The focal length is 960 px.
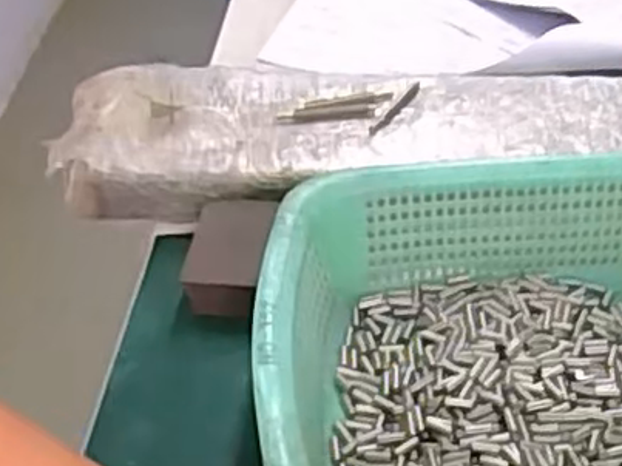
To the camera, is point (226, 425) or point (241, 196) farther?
point (241, 196)

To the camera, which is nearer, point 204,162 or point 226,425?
point 226,425

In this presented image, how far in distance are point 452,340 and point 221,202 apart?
0.538 ft

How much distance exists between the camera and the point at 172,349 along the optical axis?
507 millimetres

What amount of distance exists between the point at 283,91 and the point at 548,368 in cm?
25.6

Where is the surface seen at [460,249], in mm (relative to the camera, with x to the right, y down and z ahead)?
(81, 9, 517)

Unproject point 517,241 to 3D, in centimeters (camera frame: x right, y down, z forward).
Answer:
(11.2, 0.5, 51.4)

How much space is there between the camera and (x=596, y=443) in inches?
17.01

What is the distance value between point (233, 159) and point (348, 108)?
81mm

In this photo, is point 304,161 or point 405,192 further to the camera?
point 304,161

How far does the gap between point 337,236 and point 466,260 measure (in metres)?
0.076

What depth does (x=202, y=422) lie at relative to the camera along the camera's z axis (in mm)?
466

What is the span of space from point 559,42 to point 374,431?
1.140 feet

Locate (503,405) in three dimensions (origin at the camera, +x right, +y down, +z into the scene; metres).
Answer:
(0.089, 0.080, 0.437)

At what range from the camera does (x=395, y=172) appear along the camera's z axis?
0.494 metres

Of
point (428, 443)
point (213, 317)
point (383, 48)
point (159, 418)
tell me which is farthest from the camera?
point (383, 48)

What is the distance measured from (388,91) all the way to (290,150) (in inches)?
3.18

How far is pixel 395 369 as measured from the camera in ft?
1.540

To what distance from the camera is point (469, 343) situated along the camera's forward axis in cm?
46.5

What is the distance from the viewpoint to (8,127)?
202.4cm

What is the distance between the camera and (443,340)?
476mm

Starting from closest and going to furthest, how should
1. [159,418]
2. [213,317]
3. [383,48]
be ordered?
[159,418] → [213,317] → [383,48]

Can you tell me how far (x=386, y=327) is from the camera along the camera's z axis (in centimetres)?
50.1
